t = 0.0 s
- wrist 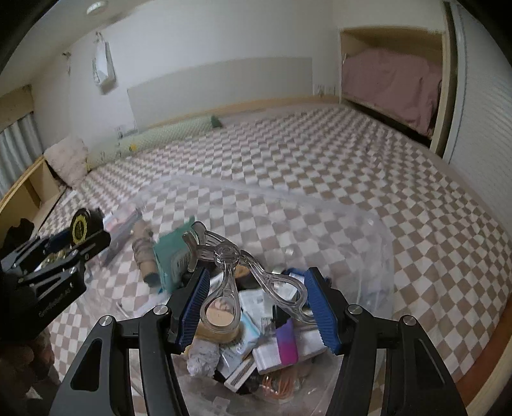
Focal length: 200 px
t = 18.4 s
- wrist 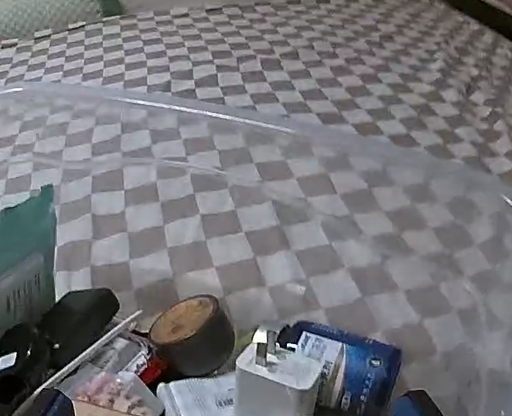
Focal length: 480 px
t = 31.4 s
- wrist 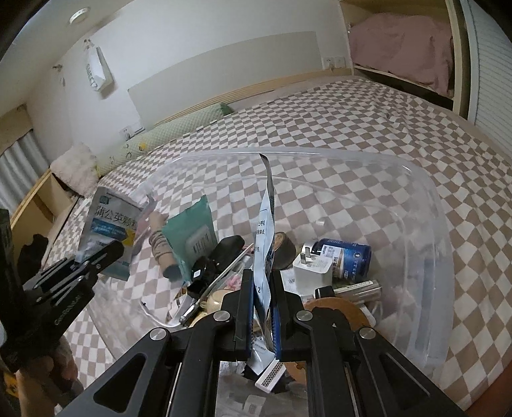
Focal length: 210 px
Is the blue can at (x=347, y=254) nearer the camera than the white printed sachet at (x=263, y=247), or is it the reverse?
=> the white printed sachet
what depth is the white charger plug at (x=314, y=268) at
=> 21.9 centimeters
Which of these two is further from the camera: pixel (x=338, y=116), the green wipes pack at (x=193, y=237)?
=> pixel (x=338, y=116)
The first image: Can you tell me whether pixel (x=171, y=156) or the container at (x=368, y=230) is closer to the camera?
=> the container at (x=368, y=230)
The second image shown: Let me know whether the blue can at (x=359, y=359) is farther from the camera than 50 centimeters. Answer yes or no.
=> no
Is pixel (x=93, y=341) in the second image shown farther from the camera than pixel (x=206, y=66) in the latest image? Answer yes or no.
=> no
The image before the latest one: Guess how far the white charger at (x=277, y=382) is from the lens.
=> 23.8 centimeters
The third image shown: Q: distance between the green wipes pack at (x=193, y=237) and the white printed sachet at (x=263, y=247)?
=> 24.9 centimeters
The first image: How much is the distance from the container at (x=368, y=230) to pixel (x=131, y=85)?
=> 136.5 centimeters
